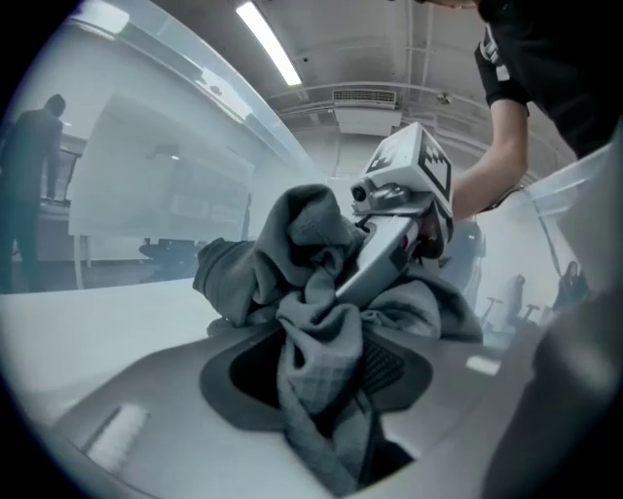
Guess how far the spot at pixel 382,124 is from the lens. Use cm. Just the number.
169.3
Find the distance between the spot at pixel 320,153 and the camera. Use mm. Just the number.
2465
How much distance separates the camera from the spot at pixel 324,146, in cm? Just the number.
244.0
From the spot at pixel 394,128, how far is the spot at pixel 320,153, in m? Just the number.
1.387
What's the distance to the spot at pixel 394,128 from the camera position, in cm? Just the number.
185.1
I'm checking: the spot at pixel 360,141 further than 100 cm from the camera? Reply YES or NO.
YES.
